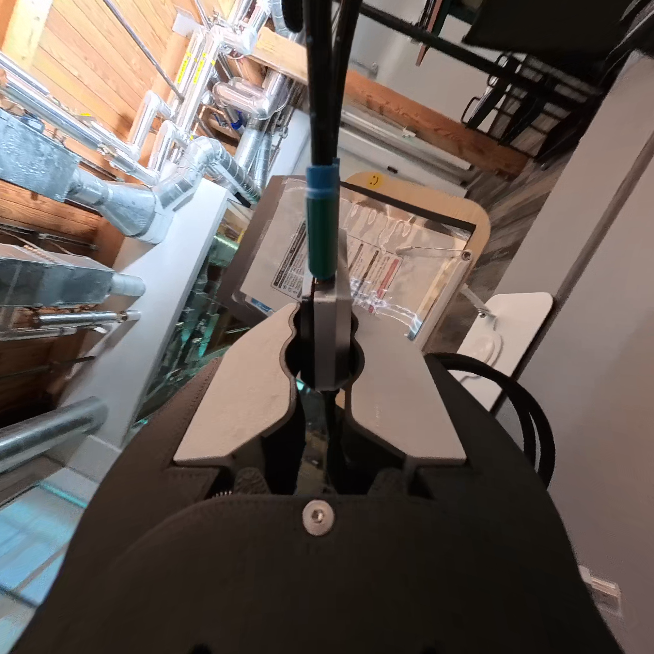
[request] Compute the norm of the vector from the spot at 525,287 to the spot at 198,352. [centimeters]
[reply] About 479.8 centimeters apart.
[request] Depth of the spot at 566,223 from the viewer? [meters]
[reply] Approximately 0.421 meters.
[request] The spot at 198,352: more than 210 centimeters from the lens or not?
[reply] Yes.
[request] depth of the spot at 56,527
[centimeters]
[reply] Looks like 239.2 centimeters.
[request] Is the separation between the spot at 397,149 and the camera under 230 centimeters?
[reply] No.
